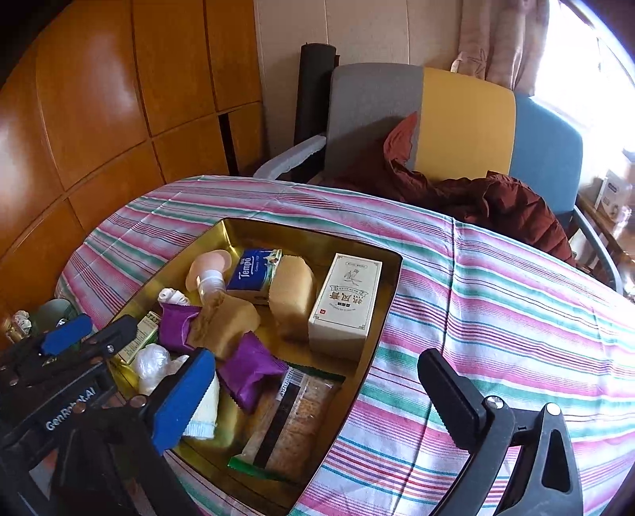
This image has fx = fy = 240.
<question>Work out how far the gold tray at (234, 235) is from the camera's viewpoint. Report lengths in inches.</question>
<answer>14.6 in.</answer>
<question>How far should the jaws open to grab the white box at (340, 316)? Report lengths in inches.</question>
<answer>2.0 in.</answer>
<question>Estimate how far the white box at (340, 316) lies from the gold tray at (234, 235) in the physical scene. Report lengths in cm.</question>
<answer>24.5 cm.</answer>
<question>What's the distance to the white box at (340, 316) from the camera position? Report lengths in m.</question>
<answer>0.205 m.</answer>
